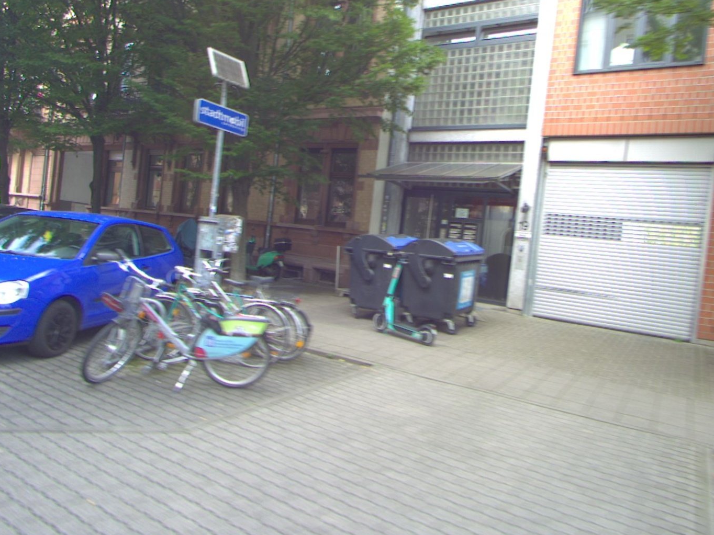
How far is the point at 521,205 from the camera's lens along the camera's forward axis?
11.1m

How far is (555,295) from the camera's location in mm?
10798

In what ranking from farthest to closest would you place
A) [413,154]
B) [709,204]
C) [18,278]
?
1. [413,154]
2. [709,204]
3. [18,278]

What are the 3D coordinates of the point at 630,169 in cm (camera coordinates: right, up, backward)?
(547, 188, -1007)

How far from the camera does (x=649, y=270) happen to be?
9817 mm

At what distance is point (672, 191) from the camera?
9.62 metres

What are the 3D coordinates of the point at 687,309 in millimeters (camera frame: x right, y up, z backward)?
(6219, -764, -9455)

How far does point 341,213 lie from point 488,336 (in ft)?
38.0

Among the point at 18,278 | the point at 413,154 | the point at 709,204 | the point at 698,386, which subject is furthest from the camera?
the point at 413,154

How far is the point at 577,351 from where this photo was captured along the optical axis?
7.69 m

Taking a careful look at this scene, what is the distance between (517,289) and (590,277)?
1.49m

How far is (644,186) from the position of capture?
9.91m

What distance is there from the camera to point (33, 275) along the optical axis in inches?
203

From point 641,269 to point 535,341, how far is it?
333cm

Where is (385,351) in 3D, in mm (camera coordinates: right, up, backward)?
(380, -1066, -6792)

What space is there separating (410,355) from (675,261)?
6.20 metres

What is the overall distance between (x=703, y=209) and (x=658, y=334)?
7.85 feet

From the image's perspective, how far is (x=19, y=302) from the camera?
5007mm

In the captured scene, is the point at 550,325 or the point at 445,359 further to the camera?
the point at 550,325

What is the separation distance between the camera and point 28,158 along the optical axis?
23451 millimetres

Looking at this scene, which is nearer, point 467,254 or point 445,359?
point 445,359

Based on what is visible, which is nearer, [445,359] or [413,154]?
[445,359]

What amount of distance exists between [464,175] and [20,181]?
70.9 ft
